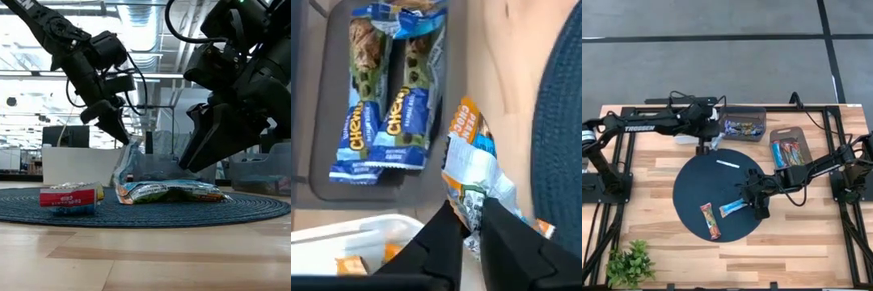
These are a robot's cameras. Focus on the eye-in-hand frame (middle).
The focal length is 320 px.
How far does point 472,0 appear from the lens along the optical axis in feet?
0.797

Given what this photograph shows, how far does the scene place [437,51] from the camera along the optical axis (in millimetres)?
198

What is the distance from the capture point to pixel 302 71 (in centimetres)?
27.5

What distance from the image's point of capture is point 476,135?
11.3cm

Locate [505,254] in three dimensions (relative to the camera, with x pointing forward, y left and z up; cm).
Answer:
(7.1, -1.5, -2.4)

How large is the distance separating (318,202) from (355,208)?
0.032 meters

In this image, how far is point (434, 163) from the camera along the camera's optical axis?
214 mm

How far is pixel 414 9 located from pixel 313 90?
118 mm

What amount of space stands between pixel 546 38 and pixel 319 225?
207 mm

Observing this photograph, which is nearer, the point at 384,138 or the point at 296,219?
the point at 384,138

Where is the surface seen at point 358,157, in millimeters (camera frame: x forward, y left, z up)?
(214, 51, -8)

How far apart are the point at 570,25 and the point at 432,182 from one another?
0.136 m

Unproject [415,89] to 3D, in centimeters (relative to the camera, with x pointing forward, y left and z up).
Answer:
(19.9, 1.3, 3.4)

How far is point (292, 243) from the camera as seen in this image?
14.7 centimetres

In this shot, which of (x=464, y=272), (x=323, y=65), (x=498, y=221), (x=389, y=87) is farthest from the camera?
(x=323, y=65)

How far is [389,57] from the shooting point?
23.4cm

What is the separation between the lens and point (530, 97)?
21.0cm

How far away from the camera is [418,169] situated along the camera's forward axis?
217 millimetres

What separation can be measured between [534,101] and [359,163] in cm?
12.0

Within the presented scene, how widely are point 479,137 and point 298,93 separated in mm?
206

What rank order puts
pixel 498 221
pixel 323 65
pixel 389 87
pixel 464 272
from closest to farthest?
pixel 498 221, pixel 464 272, pixel 389 87, pixel 323 65

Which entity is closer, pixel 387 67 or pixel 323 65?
pixel 387 67
